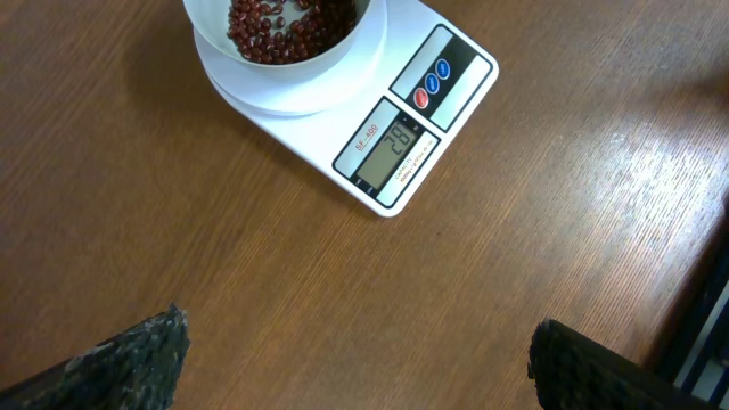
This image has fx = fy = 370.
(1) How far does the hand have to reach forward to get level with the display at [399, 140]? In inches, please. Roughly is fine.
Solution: Looks like 8 inches.
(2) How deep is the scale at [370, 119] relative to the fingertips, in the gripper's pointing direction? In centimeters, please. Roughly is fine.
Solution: Looks like 21 centimeters.
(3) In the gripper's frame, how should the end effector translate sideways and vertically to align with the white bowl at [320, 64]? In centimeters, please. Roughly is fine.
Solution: It's 3 centimeters to the left and 5 centimeters up.
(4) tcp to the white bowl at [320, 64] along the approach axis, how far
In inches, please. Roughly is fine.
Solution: Around 7 inches forward.
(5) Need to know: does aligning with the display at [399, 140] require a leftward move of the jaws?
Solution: No.
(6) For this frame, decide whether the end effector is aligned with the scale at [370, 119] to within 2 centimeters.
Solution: Yes.
